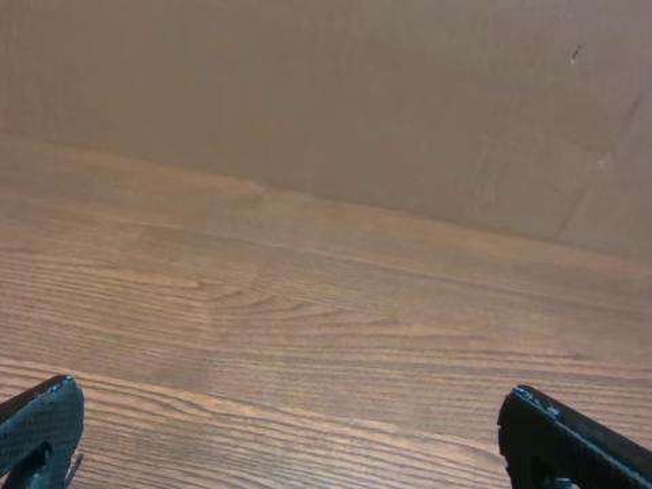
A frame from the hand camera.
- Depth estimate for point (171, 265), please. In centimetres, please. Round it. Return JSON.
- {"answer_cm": 40}
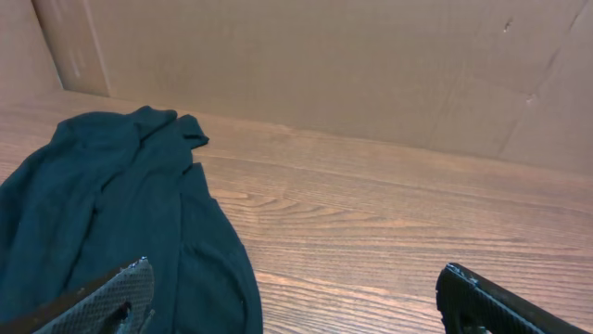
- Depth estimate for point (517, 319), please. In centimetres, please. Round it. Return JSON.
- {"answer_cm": 6}
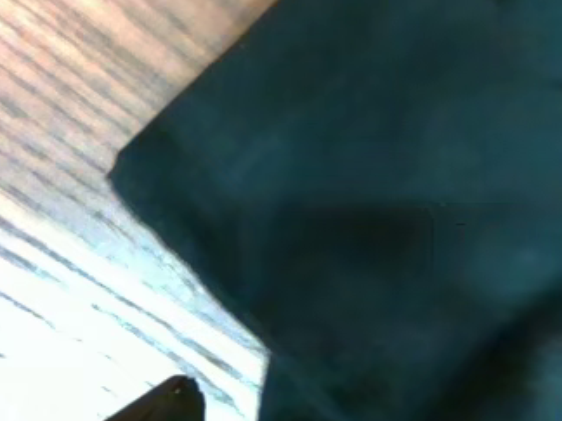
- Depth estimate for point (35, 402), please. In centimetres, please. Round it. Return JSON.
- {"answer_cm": 14}
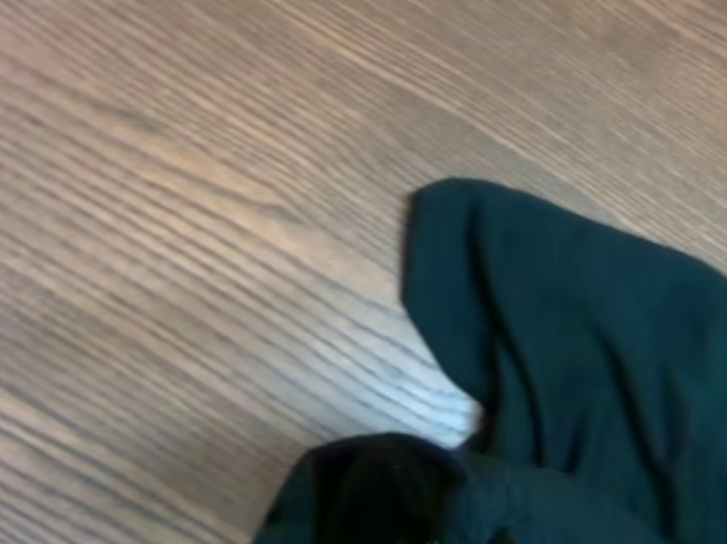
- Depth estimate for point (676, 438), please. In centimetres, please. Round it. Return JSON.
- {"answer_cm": 30}
